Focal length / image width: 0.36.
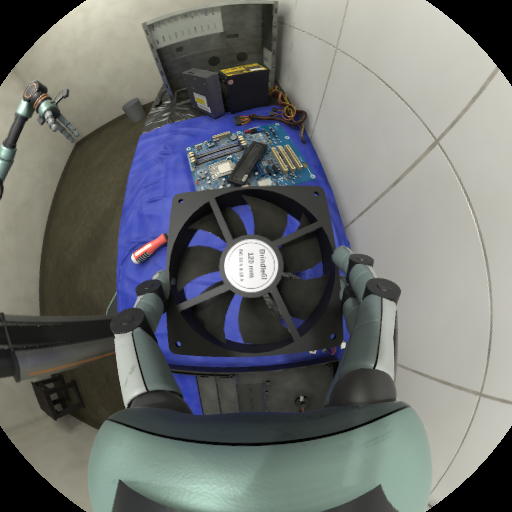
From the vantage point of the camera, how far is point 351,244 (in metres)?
0.376

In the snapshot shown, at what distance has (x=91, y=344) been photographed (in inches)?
17.83

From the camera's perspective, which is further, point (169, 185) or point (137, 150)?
point (137, 150)

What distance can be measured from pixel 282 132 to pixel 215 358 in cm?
61.6

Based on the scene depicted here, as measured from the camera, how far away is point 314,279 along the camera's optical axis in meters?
0.123

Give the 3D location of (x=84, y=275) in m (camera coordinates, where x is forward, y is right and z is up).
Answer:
(1.126, -1.507, -0.171)

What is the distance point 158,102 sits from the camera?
519 mm

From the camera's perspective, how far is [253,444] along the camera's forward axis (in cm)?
1.9

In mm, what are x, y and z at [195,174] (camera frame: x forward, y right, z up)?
(430, -157, 211)

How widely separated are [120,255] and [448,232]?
0.627m

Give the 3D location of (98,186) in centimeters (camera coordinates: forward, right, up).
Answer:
(132.4, -162.4, 71.7)

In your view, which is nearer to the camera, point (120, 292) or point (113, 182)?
point (120, 292)

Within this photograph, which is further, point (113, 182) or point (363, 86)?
point (113, 182)

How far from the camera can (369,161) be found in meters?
0.248

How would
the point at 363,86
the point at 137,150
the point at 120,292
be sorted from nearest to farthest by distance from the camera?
the point at 363,86 < the point at 120,292 < the point at 137,150

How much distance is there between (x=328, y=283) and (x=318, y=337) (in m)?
0.040

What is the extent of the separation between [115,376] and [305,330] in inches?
66.35

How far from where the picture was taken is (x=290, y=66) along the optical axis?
0.386 meters

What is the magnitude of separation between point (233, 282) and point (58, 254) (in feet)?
7.765

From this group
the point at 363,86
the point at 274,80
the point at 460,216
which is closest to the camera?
the point at 460,216

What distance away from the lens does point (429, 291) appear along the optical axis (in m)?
0.165

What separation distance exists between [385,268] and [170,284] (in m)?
0.318

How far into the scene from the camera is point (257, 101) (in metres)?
0.473
